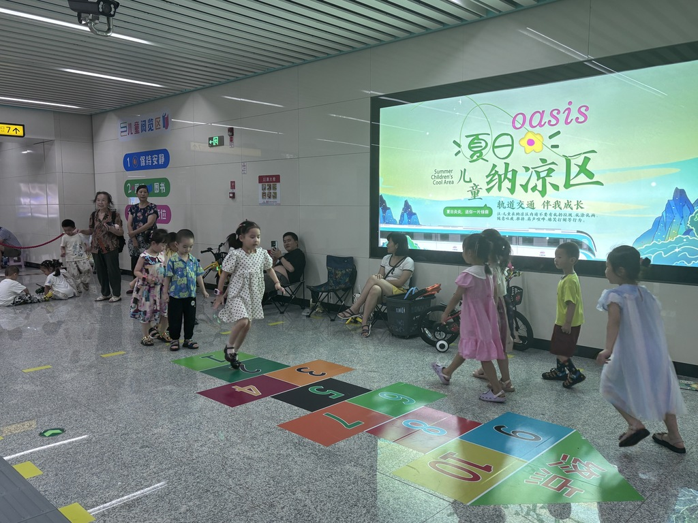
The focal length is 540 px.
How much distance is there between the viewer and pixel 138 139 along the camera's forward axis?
11.5 meters

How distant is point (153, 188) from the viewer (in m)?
11.2

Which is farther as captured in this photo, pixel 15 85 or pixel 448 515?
pixel 15 85

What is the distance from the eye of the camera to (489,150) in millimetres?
6270

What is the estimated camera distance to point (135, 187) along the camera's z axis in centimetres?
1169

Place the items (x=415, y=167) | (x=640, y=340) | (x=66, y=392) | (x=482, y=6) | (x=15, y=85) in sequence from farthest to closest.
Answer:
(x=15, y=85), (x=415, y=167), (x=482, y=6), (x=66, y=392), (x=640, y=340)

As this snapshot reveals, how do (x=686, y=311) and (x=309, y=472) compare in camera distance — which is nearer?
(x=309, y=472)

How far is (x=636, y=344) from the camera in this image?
3395 millimetres

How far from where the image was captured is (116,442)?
360 centimetres

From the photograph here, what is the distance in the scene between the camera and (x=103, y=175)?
1258cm

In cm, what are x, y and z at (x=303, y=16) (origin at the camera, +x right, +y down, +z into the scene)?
(-52, -280, 618)

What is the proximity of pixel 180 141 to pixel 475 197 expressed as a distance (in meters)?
6.29

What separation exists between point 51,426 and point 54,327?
361 centimetres

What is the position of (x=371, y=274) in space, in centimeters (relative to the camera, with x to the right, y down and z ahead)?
(30, 17, 747)

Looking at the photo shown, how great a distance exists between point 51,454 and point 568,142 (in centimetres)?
536

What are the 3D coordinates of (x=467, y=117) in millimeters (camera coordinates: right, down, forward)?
(1397, -1703, 6418)

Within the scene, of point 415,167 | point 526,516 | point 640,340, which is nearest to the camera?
point 526,516

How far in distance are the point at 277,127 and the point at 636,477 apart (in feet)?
22.7

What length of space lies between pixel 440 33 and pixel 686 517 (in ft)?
18.3

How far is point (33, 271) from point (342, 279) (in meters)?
9.23

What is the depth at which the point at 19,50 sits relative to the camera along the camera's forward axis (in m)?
7.39

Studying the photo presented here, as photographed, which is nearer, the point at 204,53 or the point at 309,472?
the point at 309,472

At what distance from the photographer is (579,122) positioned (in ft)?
18.4
